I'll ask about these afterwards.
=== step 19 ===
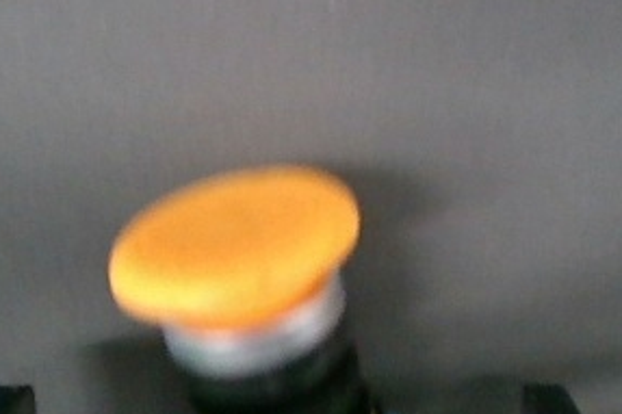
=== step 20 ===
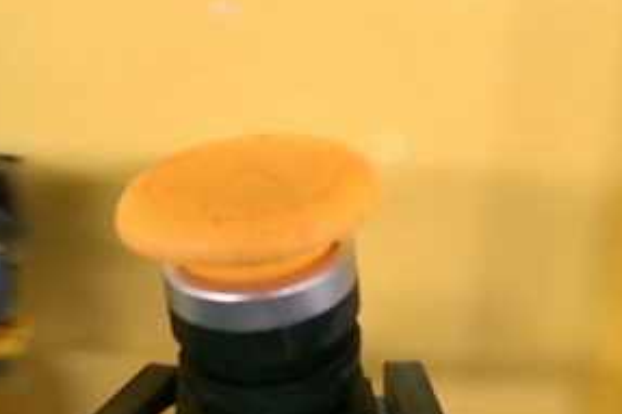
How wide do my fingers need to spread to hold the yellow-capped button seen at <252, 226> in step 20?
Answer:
My estimate is 4.0 cm.
